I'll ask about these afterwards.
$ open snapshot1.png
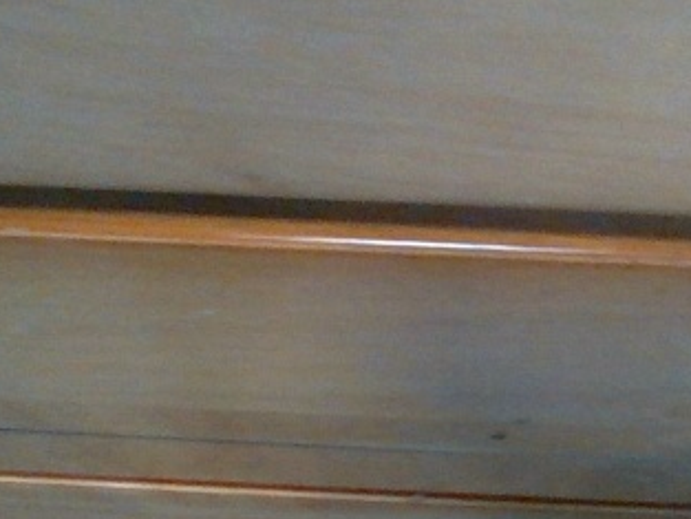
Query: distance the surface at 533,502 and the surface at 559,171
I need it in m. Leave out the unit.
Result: 0.044
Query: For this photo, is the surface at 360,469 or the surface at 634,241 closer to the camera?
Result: surface at 634,241
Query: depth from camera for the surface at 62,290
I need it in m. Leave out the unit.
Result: 0.073
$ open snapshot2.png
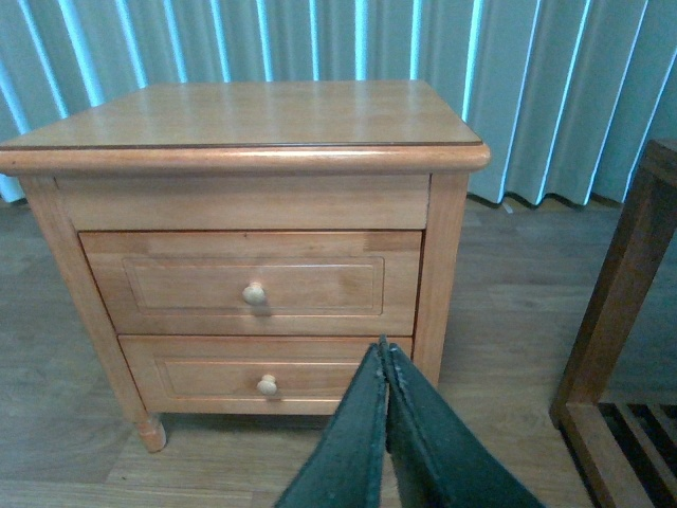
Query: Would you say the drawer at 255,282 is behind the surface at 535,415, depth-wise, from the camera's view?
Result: No.
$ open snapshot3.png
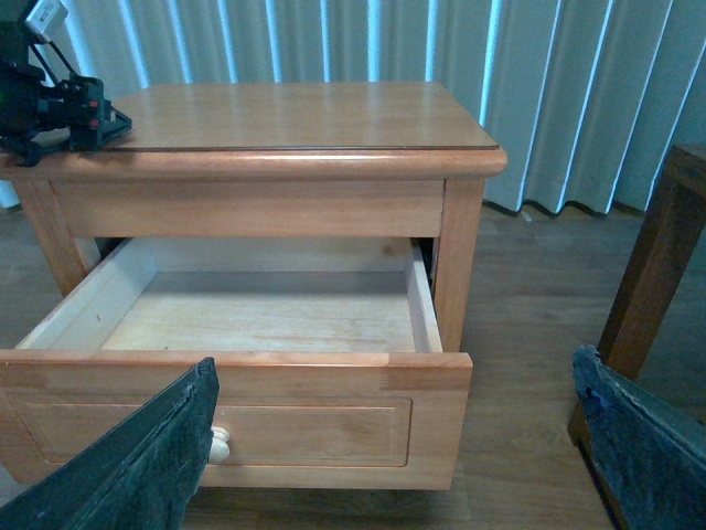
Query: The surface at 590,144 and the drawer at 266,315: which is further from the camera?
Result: surface at 590,144
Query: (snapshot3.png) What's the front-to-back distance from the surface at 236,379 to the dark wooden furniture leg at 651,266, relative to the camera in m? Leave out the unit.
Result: 0.220
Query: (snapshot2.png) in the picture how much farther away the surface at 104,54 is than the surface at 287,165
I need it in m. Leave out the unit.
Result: 0.811
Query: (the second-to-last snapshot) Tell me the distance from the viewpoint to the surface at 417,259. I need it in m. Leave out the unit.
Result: 0.458
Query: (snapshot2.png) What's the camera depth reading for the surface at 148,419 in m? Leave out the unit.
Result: 0.629
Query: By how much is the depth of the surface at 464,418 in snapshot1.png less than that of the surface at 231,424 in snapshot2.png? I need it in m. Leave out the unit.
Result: 0.636
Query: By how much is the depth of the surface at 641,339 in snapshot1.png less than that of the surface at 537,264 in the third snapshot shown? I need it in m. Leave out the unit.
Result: 1.059
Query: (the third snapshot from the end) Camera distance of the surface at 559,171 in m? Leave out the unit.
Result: 0.060
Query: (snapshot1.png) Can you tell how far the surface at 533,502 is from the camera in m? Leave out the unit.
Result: 0.090
